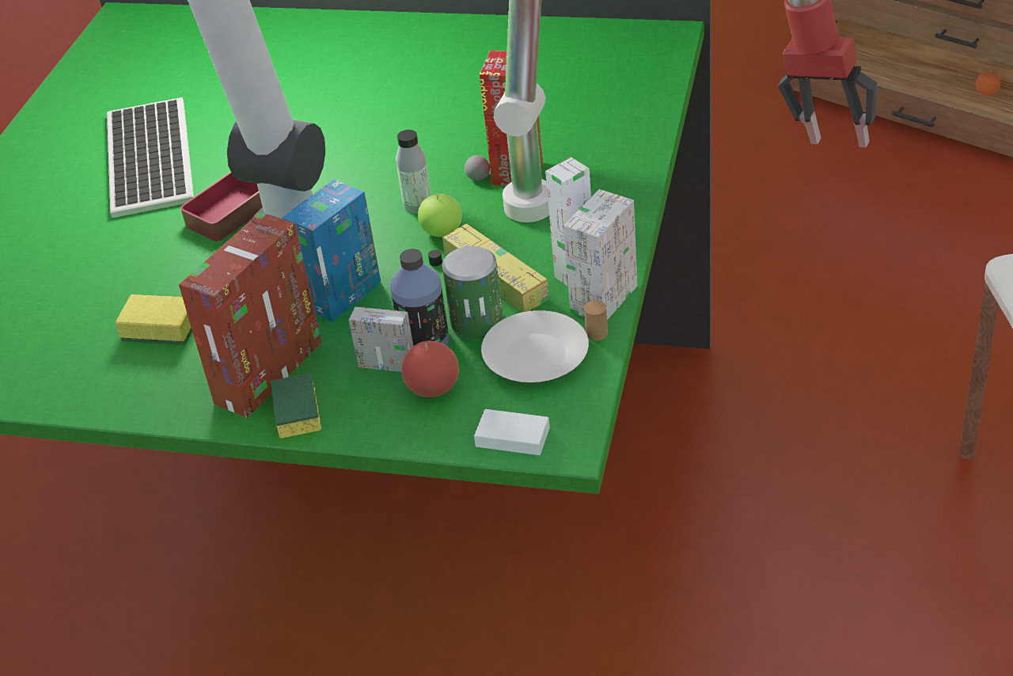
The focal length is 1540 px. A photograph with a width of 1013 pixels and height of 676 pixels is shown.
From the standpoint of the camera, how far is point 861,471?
291.4cm

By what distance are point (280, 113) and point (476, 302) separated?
388 millimetres

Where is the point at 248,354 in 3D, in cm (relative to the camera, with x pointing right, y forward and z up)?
(-33.5, 200.0, -2.1)

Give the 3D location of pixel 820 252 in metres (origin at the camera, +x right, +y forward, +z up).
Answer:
(0.698, 3.415, 0.191)

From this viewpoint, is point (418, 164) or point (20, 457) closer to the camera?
point (418, 164)

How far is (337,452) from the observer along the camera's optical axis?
6.486 feet

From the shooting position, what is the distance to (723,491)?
2.907 metres

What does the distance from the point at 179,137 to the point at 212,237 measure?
0.283 metres

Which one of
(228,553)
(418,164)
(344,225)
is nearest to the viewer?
(344,225)

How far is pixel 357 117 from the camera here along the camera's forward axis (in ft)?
8.419

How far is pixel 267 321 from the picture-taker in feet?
6.611

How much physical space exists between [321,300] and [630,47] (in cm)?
82.4

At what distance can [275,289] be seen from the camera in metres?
2.008

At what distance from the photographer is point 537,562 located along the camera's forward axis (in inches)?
110.88

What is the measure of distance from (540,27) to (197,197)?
0.729 meters

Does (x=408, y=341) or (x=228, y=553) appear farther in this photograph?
(x=228, y=553)

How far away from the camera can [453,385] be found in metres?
2.053

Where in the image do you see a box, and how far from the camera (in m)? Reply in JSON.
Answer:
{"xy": [510, 270], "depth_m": 2.164}
